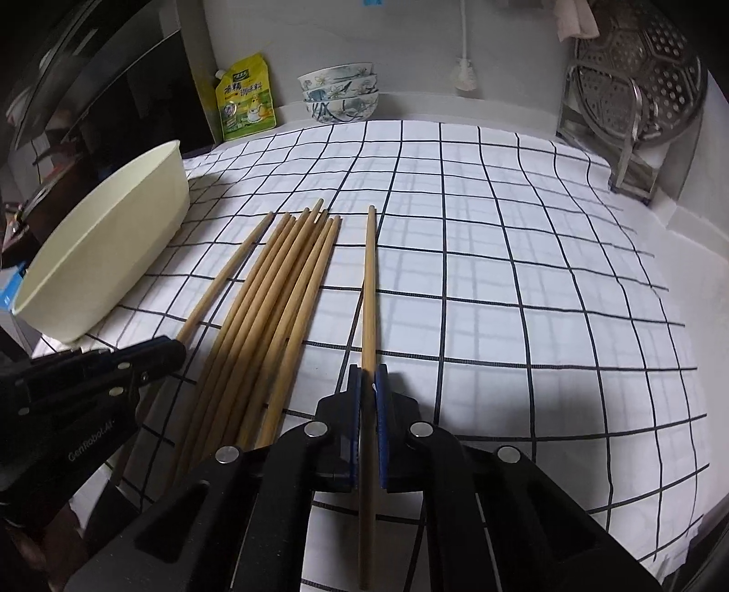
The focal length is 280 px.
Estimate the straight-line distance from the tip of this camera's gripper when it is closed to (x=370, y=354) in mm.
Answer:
16

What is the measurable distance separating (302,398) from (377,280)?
0.269 ft

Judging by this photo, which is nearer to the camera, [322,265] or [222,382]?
[222,382]

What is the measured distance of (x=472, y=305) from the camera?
5.92 inches

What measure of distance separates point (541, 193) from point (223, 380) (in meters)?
0.302

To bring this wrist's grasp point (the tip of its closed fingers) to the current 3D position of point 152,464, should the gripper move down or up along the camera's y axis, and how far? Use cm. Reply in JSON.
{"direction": "down", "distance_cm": 5.0}

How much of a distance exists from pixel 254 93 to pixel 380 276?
510 mm

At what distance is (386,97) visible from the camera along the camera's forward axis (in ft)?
1.288

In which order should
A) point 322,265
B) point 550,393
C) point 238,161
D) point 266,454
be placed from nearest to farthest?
point 266,454 < point 550,393 < point 322,265 < point 238,161

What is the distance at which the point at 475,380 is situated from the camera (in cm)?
12.4

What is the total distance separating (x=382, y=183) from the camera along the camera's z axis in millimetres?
242

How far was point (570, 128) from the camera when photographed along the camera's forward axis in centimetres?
32.5

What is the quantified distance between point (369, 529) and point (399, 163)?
30.3cm

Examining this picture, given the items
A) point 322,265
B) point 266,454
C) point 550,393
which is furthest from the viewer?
point 322,265

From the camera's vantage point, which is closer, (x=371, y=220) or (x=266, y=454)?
(x=266, y=454)

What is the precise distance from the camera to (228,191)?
0.901ft

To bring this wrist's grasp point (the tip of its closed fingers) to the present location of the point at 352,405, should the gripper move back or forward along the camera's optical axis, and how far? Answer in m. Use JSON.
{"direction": "back", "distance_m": 0.042}

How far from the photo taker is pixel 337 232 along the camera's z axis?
0.201 m

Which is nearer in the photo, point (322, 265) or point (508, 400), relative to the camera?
point (508, 400)

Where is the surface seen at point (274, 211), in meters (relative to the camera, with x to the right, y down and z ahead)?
(-0.082, -0.089, 0.230)

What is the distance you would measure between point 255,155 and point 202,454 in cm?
36.9

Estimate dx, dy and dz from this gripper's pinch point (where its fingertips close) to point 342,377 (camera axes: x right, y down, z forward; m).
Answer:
(-0.012, -0.004, 0.003)

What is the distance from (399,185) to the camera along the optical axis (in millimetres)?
236

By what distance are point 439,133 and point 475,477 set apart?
13.33 inches

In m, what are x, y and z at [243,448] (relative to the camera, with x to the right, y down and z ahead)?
(-0.056, 0.063, 0.109)

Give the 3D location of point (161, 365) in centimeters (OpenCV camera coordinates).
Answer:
(-11.0, 3.0, 11.9)

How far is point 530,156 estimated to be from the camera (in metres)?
0.249
